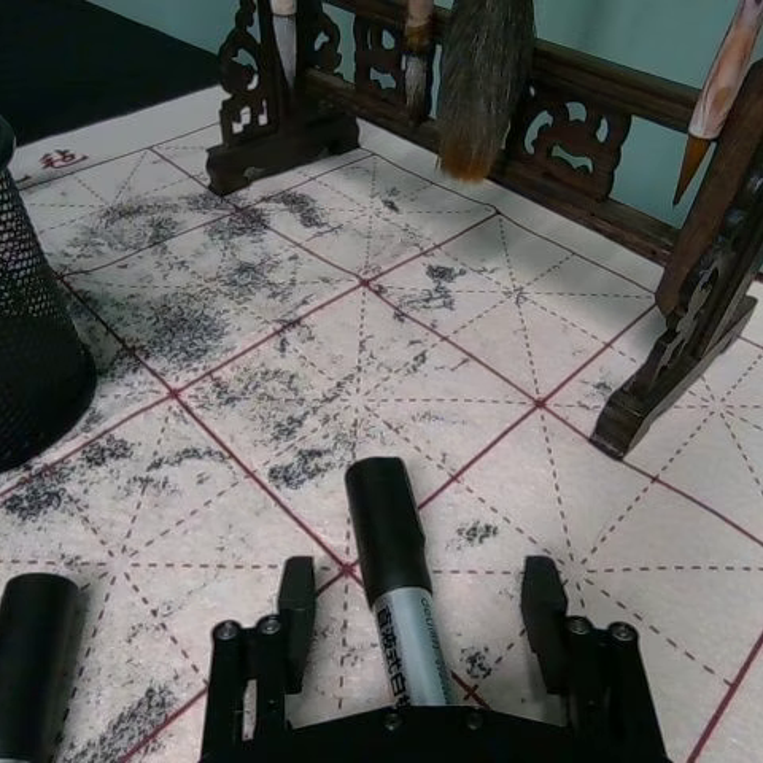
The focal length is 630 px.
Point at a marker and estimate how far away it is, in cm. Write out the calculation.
Pixel: (382, 504)
Endpoints: (366, 589), (430, 577)
Size in pixels = sqrt((430 - 366)**2 + (589 - 577)**2) = 65 px
True size ~ 1.9 cm
Distance from the camera = focal length * true size / size in pixels = 630 * 1.9 / 65 = 18.4 cm
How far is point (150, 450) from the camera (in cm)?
22.6
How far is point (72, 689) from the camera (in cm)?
16.8
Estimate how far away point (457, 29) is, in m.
0.214
